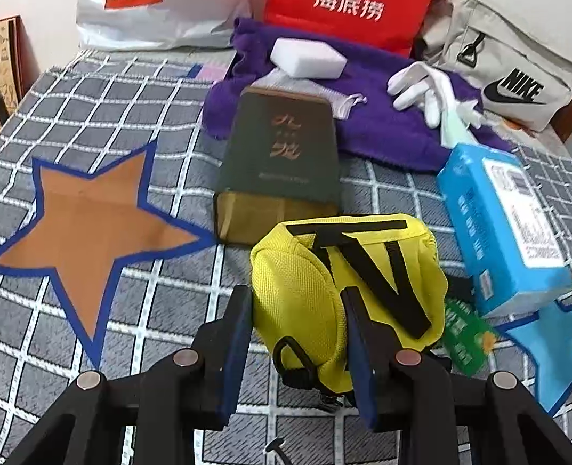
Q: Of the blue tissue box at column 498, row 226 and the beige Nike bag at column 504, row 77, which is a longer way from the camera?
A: beige Nike bag
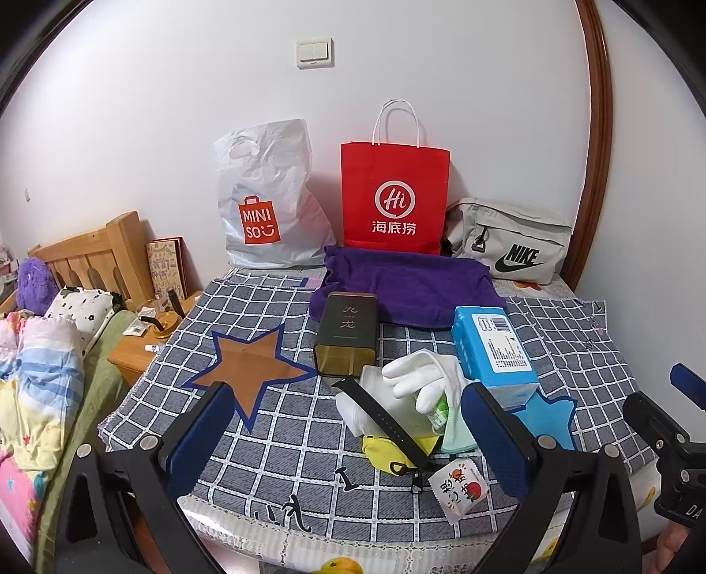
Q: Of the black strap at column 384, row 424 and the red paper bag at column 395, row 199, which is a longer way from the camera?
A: red paper bag
